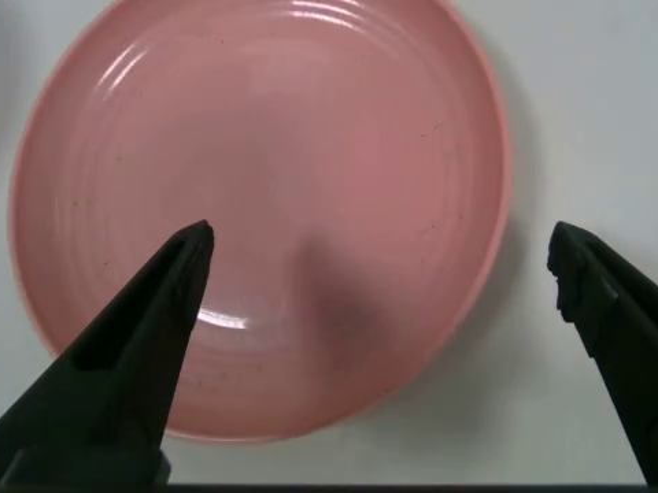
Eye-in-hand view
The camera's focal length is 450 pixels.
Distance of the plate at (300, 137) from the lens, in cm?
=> I'd estimate 15.7 cm.
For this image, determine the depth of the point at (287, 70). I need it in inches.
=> About 6.3 in.
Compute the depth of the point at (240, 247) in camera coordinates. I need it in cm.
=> I'd say 15.6 cm.
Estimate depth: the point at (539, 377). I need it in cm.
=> Depth: 12.4 cm.
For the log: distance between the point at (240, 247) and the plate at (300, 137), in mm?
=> 43 mm
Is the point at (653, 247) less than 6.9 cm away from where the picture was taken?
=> No.
